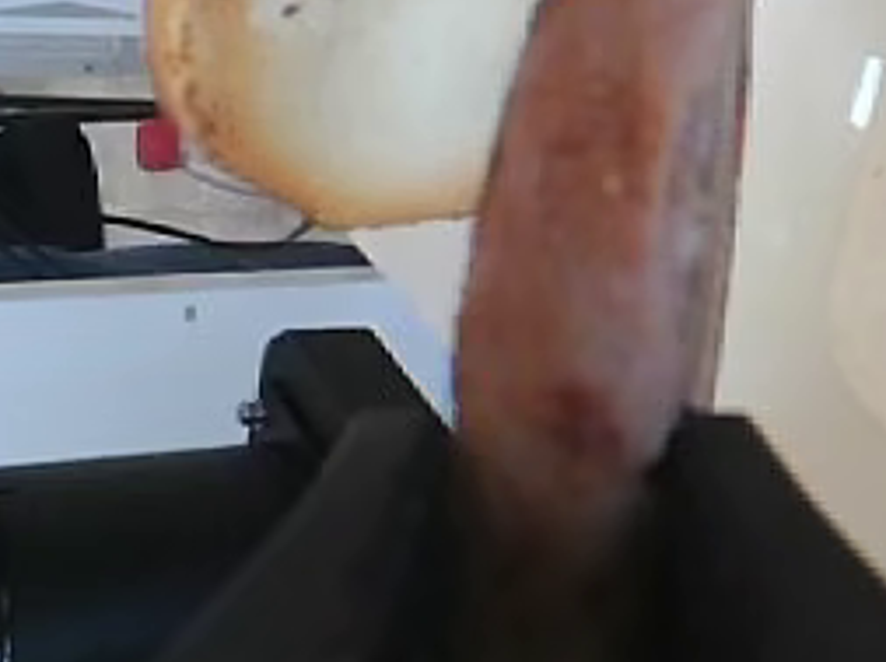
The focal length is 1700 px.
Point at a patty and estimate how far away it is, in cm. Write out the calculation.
Pixel: (600, 236)
Edges: (458, 335), (711, 369)
Apparent size = √((711 − 458)² + (369 − 335)²) = 255 px
Real size ≈ 1.7 cm
Distance from the camera = focal length × real size / apparent size = 1700 × 1.7 / 255 = 11.3 cm
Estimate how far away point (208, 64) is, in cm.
29.3
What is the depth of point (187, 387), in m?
1.072
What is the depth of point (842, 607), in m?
0.090
